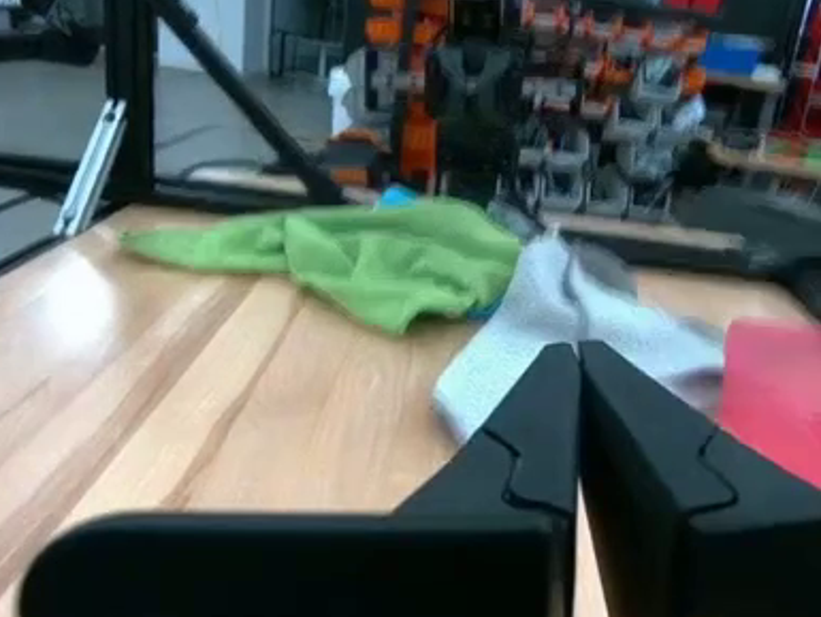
depth at the light grey towel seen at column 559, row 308 (centimeters) = 55.3
